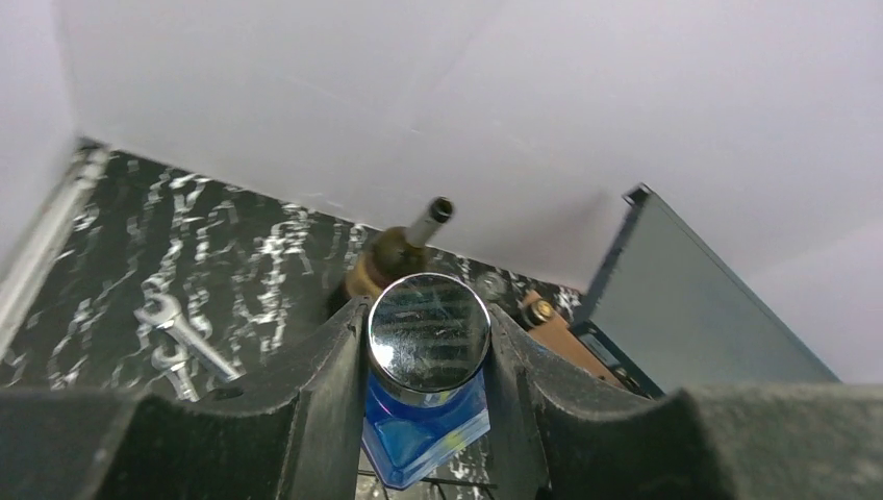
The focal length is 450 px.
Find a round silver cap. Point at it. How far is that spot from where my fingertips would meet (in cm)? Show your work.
Where the fingertips would meet: at (426, 308), depth ≈ 14.9 cm
Round silver cap: at (427, 317), depth ≈ 12.6 cm
Ahead = object depth - fingertip depth = 12.6 - 14.9 = -2.3 cm
Right of the fingertips ≈ 0.1 cm
Down from the fingertips ≈ 0.0 cm
Straight-line distance = sqrt(ahead^2 + right^2 + down^2) = sqrt((-2.3)^2 + 0.1^2 + 0.0^2) = 2.3 cm
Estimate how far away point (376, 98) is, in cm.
58.3
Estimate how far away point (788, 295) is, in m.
0.86
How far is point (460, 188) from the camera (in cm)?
72.5
